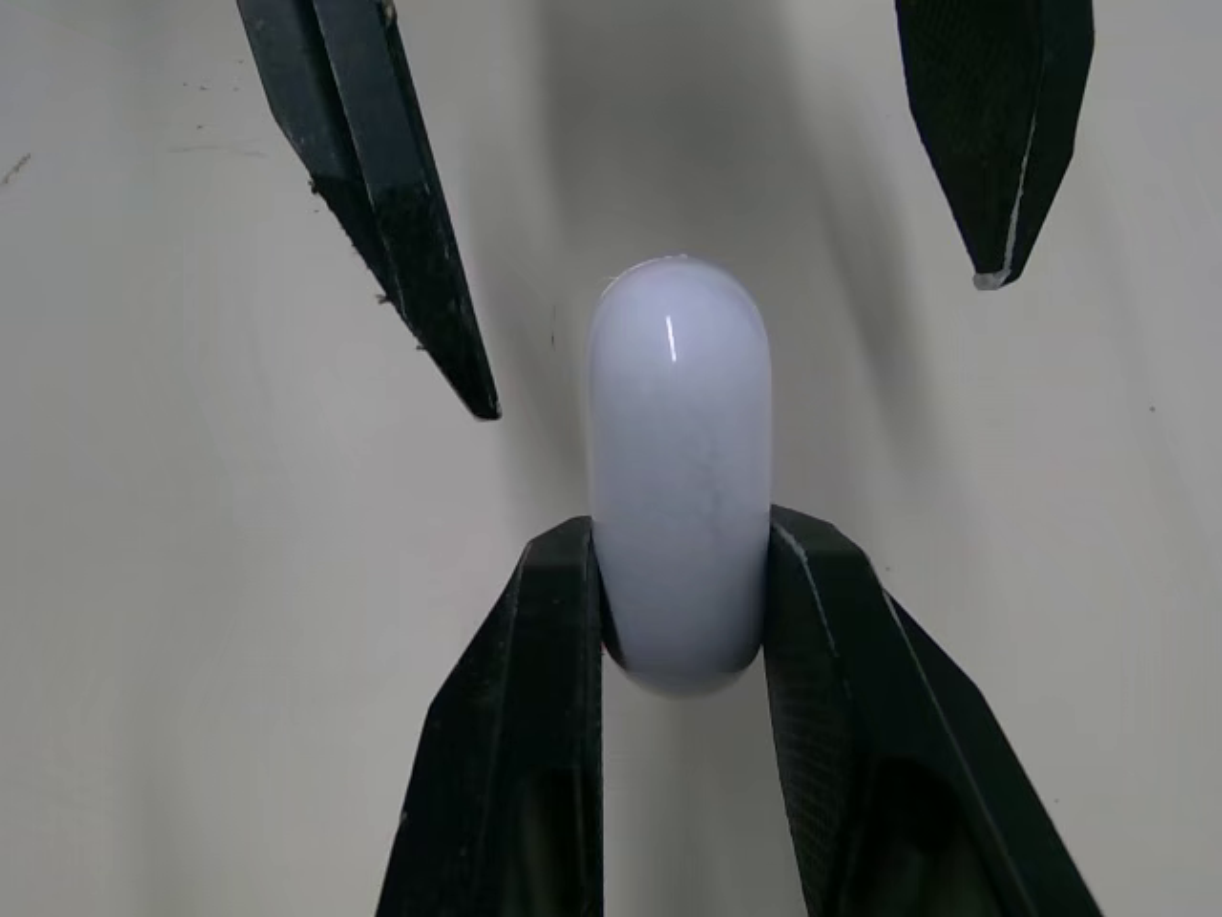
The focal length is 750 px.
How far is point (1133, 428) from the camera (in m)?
0.187
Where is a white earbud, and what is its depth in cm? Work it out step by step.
Position in the image: (680, 363)
Edges: (590, 474), (770, 474)
Span in pixels = 770 - 590 = 180 px
True span ≈ 1.9 cm
Distance = focal length × true span / span in pixels = 750 × 1.9 / 180 = 7.9 cm
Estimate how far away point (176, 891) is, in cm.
15.3
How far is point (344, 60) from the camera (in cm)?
7.8
